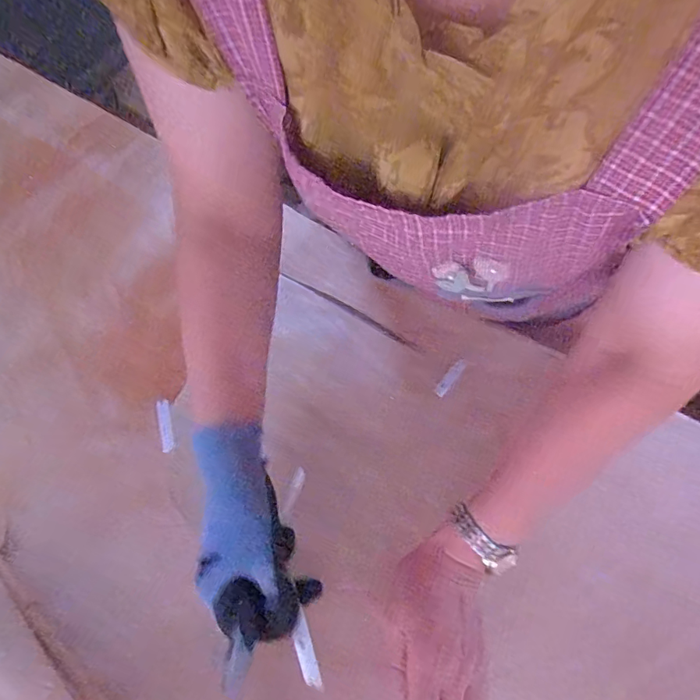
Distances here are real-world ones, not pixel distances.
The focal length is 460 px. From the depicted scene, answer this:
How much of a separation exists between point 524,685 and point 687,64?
477 mm

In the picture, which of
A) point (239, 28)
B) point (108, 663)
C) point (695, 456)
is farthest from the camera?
point (695, 456)

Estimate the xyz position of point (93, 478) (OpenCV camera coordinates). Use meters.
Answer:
(-0.275, 0.139, 0.505)

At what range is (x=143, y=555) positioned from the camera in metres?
0.474

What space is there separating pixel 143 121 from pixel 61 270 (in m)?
0.283

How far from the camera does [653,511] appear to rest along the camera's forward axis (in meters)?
0.467

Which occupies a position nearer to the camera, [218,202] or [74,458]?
[218,202]

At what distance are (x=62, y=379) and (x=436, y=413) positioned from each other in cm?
44.1

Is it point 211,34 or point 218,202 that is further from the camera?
point 218,202

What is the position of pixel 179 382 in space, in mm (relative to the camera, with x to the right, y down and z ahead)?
(-196, 38, 539)

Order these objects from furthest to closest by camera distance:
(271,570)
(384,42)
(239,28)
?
1. (271,570)
2. (239,28)
3. (384,42)

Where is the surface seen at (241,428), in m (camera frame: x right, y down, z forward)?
(-0.092, 0.067, 0.398)

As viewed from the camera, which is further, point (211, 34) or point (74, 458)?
point (74, 458)

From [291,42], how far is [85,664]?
52.3 centimetres

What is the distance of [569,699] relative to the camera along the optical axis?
40.1 centimetres

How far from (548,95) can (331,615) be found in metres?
0.454

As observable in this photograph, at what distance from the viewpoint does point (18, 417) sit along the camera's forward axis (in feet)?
1.798

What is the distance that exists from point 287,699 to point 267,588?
174 mm

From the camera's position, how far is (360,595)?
44.1 centimetres

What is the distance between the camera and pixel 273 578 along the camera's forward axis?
1.182 ft

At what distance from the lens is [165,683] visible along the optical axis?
42.9 centimetres

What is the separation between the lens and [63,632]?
439 mm

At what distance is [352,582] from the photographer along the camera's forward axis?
0.447 meters
